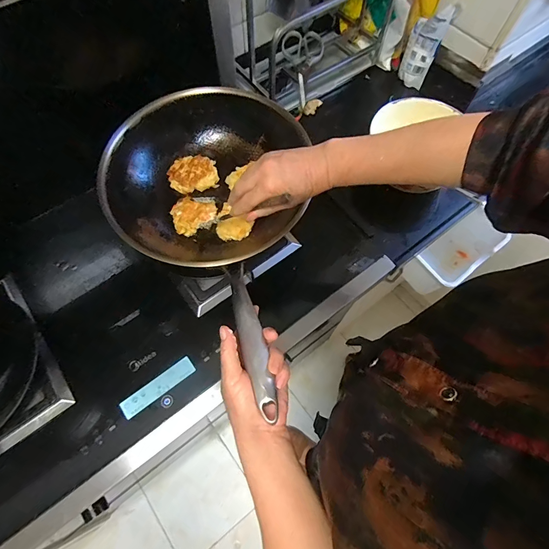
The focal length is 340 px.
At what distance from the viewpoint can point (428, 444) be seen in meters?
0.25

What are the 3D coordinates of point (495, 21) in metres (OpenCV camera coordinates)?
(0.446, -0.510, 0.680)

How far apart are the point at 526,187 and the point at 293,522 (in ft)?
1.25

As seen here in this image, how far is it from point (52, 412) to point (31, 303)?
185mm

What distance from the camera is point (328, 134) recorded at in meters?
0.90

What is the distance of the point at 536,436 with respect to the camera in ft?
0.65

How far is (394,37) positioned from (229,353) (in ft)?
2.65

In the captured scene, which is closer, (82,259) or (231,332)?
(231,332)

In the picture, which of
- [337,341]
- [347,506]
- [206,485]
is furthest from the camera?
[337,341]

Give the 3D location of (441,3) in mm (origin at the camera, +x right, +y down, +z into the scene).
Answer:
(348, -565, 702)

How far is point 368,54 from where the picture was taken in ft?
2.69

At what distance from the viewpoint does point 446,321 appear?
307 millimetres

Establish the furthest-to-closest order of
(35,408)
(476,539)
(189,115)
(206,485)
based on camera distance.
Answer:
(206,485), (189,115), (35,408), (476,539)

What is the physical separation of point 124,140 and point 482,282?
55.6cm

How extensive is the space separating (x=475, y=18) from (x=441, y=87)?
0.13 meters

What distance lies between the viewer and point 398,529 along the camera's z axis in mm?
229

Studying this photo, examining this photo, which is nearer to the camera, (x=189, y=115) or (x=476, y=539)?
(x=476, y=539)

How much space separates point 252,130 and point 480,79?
1.776ft

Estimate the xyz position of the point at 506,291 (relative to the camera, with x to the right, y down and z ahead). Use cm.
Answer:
(19.6, 1.4, 28.5)

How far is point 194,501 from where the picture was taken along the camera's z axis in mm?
1103

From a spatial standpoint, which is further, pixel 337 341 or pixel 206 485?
pixel 337 341

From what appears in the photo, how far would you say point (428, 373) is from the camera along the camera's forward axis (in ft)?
0.93

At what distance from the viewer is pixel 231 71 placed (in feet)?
2.42
